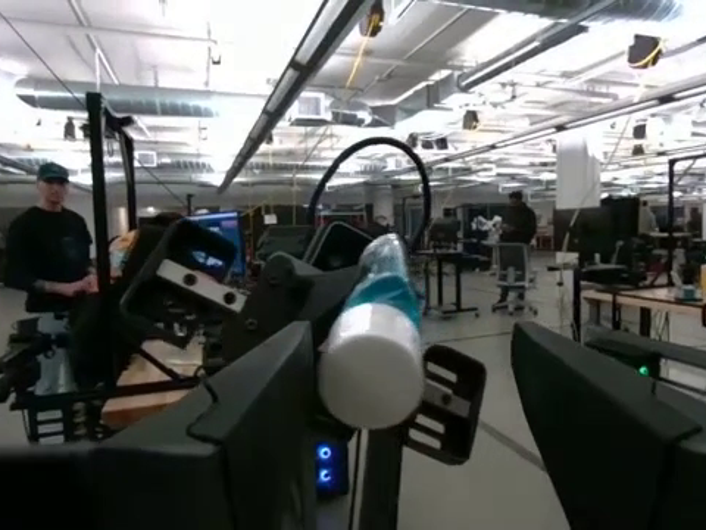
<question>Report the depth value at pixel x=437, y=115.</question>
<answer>5.53 m</answer>
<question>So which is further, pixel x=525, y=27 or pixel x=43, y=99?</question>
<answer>pixel x=43, y=99</answer>
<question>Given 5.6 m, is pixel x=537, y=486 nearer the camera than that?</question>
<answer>yes</answer>
